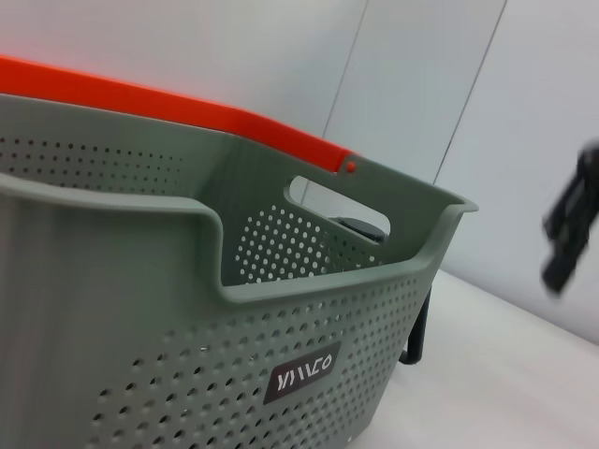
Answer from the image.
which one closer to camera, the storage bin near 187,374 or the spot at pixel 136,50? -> the storage bin near 187,374
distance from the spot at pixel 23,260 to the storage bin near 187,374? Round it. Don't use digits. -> nine centimetres
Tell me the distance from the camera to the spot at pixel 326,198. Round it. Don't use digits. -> seventy-five centimetres
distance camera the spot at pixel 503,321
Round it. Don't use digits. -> eighty-one centimetres
